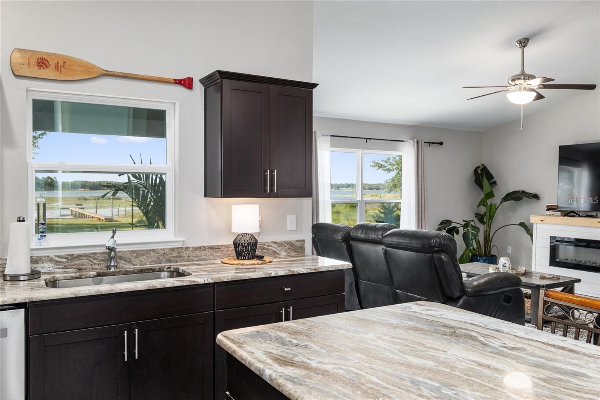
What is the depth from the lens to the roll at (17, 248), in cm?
259.1
